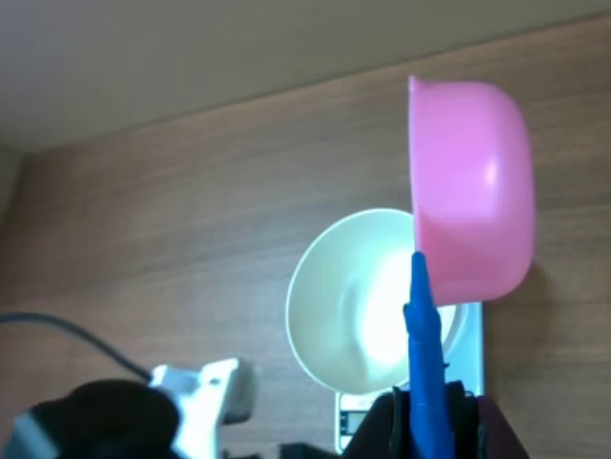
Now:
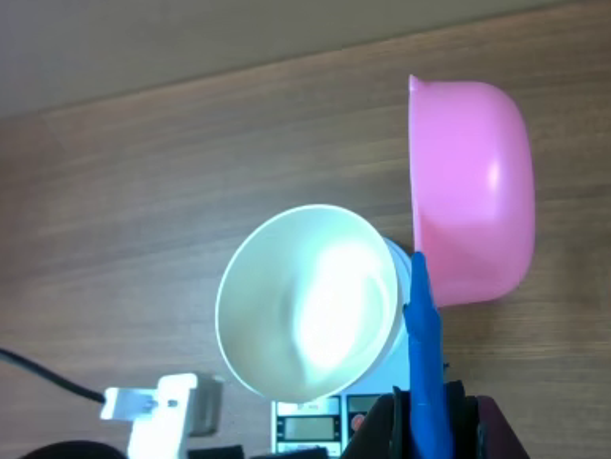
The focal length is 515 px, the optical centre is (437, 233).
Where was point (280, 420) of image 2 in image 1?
[343, 414]
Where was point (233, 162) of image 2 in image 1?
[300, 171]
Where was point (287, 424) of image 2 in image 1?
[349, 419]
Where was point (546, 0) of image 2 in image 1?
[601, 9]
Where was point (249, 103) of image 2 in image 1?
[314, 116]
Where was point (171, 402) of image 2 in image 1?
moved
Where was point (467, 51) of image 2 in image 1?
[522, 61]
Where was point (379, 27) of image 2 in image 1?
[436, 41]
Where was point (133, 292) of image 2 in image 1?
[209, 292]
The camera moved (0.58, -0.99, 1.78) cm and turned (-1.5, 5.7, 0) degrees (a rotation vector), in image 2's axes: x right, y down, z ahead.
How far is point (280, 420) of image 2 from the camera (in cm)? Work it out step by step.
Same point in image 1: (343, 414)
Lens distortion: small
Without the rotation = (343, 414) rotated by (1.5, -5.7, 0) degrees = (290, 403)
Parallax in y = 403 − 420 = -17 px
Pixels from centre = 403 − 233 = 170 px
Depth = (focal length × move down − pixels from centre × move ahead) ÷ parallax = (515 × (-0.99) − 170 × 1.78) ÷ (-17) = (-509.85 − 302.6) ÷ (-17) = -812.45 ÷ (-17) = 47.8 cm
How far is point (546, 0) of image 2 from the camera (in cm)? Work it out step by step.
Same point in image 1: (601, 9)
Lens distortion: small
Without the rotation = (601, 9) rotated by (1.5, -5.7, 0) degrees = (548, -1)
Parallax in x = 548 − 546 = 2 px, too small to triangulate
Depth ≈ 57.1 cm
